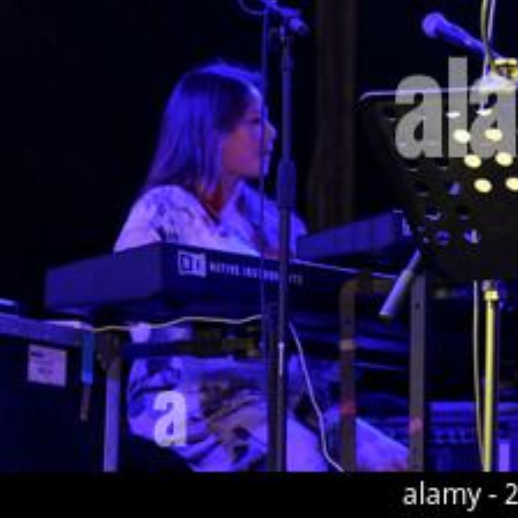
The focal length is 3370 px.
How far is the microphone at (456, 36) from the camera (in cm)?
664.1
